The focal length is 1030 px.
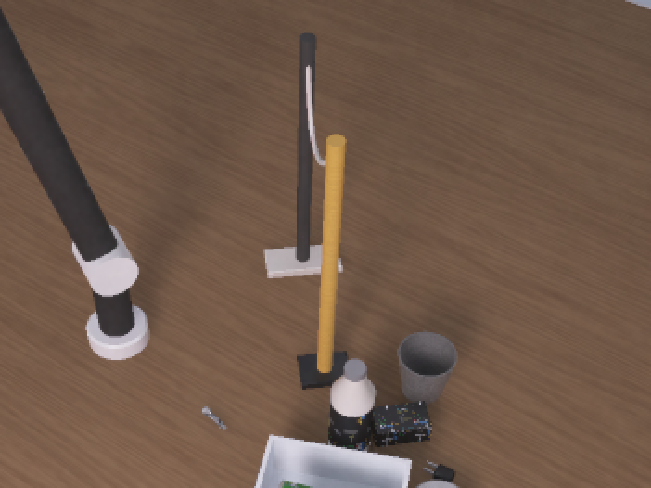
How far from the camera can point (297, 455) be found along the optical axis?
1422mm

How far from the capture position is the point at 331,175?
4.259 ft

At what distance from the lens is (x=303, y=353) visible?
63.65 inches

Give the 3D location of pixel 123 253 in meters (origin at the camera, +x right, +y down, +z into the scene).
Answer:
(-0.290, 0.014, 1.472)

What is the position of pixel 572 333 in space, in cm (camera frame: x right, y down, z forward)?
(40.0, 14.5, 166.6)

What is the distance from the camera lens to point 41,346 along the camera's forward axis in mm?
1610

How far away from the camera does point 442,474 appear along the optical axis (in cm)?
144.2

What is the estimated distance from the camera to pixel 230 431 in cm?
150.4

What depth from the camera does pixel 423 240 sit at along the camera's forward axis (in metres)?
1.811

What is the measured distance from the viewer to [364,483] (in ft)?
4.722

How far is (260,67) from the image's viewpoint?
7.098 feet

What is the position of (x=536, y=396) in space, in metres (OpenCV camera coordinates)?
(0.325, 0.234, 1.571)
